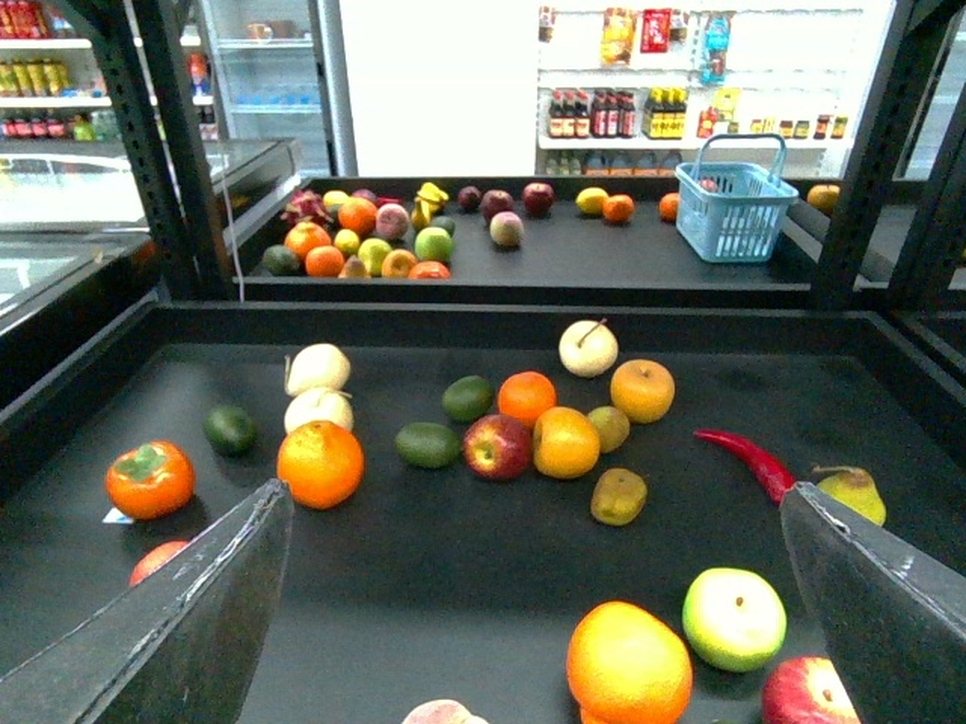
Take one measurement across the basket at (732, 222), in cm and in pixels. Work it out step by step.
True size ≈ 29.7 cm
Opposite edges: (679, 198), (797, 198)
Size in the image = 797 - 679 = 118 px
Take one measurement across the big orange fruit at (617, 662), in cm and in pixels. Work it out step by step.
True size ≈ 9.6 cm
Opposite edges: (566, 662), (690, 662)
Size in the image = 690 - 566 = 124 px
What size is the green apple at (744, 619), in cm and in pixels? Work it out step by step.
True size ≈ 8.5 cm
Opposite edges: (682, 619), (785, 619)
Size in the image = 785 - 682 = 103 px
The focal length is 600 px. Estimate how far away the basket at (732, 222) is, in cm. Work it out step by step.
Depth = focal length · true size / size in the image = 600 · 29.7 / 118 = 151.0 cm
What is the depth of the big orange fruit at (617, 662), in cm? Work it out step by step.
Depth = focal length · true size / size in the image = 600 · 9.6 / 124 = 46.5 cm
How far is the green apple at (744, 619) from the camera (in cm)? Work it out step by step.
Depth = focal length · true size / size in the image = 600 · 8.5 / 103 = 49.5 cm
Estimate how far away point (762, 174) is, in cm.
158.3
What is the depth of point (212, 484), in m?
0.74
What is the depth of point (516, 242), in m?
1.58
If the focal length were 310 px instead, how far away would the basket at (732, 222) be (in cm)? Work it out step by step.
Depth = focal length · true size / size in the image = 310 · 29.7 / 118 = 78.0 cm
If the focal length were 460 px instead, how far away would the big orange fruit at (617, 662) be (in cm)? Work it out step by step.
Depth = focal length · true size / size in the image = 460 · 9.6 / 124 = 35.6 cm
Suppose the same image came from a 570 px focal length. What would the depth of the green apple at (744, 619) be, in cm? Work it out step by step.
Depth = focal length · true size / size in the image = 570 · 8.5 / 103 = 47.0 cm
